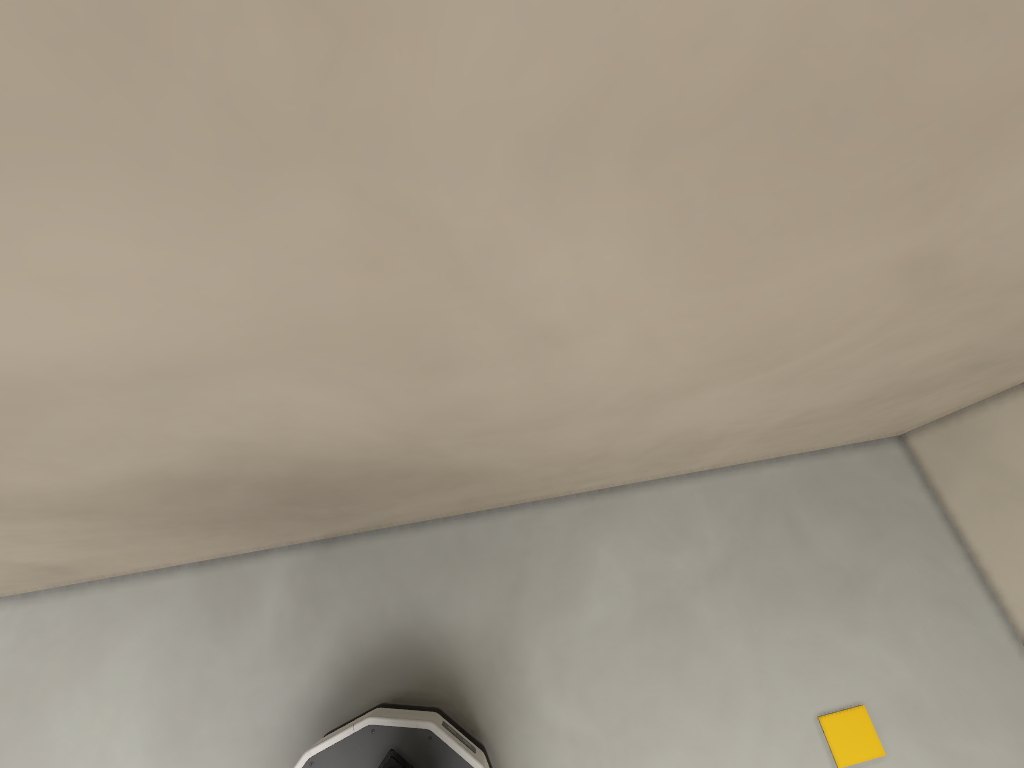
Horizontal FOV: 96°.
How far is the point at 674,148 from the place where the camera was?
1.223ft

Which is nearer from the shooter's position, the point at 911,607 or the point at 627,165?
the point at 627,165

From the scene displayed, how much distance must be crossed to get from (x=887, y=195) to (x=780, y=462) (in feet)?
4.664

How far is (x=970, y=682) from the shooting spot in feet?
4.570

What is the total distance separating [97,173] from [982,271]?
1027mm

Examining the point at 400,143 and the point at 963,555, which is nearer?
the point at 400,143

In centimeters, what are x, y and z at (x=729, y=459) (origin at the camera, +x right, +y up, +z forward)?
(73.7, -25.6, 155.5)

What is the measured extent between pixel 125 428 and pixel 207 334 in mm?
268

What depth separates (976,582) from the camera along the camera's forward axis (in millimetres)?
1525

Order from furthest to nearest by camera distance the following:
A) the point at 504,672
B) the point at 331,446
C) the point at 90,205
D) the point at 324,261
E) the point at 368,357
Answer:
the point at 504,672, the point at 331,446, the point at 368,357, the point at 324,261, the point at 90,205

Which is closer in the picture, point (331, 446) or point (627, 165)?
point (627, 165)

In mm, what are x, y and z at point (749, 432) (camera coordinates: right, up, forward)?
(657, -134, 1270)

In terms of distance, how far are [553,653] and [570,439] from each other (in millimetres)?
760

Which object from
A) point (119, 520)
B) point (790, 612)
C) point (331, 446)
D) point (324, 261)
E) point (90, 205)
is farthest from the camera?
point (790, 612)

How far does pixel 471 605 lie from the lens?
1.409m

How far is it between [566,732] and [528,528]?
55.7cm

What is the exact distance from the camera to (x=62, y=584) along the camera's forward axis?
135.1cm

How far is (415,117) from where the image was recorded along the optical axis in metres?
0.310

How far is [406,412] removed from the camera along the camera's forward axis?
73.0cm

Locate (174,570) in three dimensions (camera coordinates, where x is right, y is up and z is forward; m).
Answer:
(-1.033, -0.571, 1.405)

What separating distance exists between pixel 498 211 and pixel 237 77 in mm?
199

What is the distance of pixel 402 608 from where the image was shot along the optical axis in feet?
4.575

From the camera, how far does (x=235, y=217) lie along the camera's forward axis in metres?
0.353
